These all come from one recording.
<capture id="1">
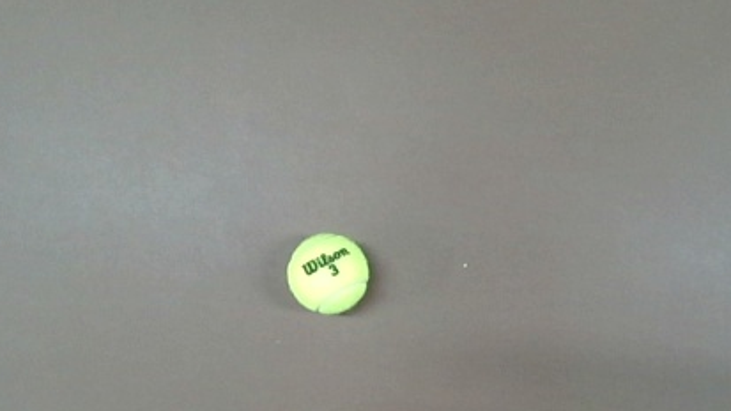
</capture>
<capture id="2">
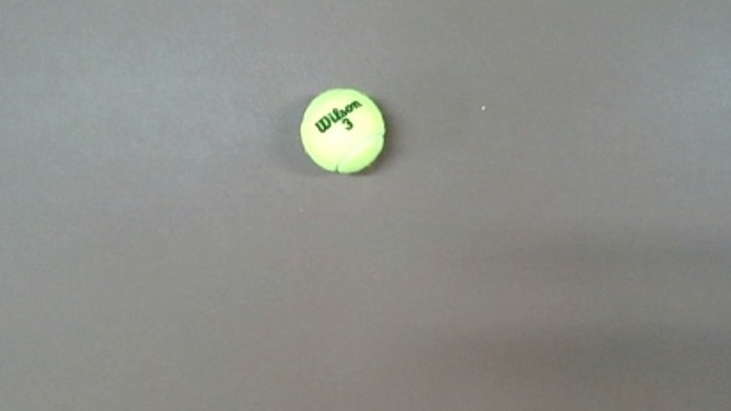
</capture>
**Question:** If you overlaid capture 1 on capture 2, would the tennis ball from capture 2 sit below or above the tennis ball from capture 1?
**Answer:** above

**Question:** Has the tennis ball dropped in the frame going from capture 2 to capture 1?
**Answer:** yes

